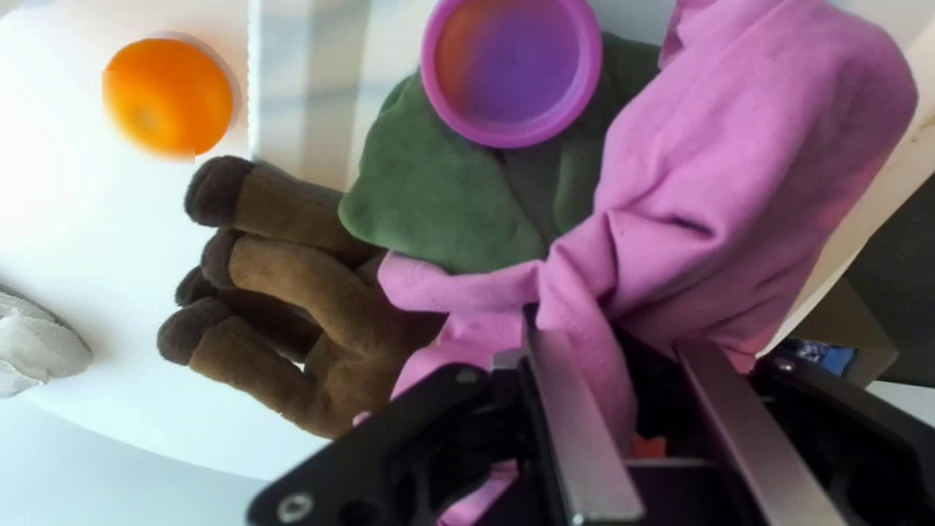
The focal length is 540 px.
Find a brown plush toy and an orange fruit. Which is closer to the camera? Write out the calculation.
Brown plush toy: at (280, 267), depth ≈ 22.8 cm
Orange fruit: at (166, 88), depth ≈ 33.9 cm
Depths: 22.8 < 33.9
Closer to the camera: brown plush toy
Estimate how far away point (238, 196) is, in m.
0.220
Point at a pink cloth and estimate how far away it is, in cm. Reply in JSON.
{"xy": [754, 137], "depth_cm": 11.5}
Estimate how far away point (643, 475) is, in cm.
9.0
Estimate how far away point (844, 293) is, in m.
1.342
